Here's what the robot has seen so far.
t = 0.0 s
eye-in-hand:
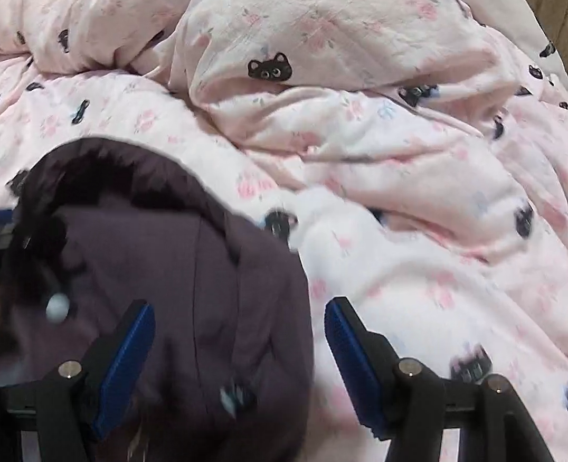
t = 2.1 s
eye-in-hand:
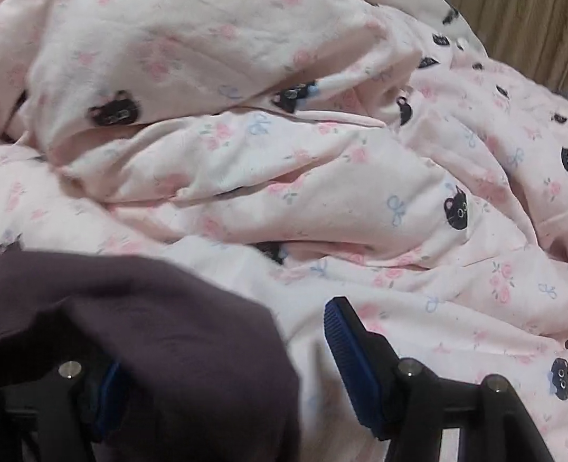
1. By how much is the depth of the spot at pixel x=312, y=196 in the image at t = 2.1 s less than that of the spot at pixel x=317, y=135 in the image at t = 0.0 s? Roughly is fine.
2 inches
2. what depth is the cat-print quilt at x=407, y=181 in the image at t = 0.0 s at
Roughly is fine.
8 inches
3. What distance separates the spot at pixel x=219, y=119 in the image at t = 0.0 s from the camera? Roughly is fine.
9 inches
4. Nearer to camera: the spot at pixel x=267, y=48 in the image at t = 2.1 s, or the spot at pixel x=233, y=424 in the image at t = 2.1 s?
the spot at pixel x=233, y=424 in the image at t = 2.1 s
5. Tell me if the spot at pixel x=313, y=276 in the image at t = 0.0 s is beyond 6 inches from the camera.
yes
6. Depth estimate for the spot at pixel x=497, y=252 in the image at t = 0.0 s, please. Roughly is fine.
8 inches
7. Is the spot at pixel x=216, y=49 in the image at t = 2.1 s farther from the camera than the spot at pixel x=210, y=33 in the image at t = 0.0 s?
no
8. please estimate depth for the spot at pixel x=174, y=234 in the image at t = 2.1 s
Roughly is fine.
8 inches
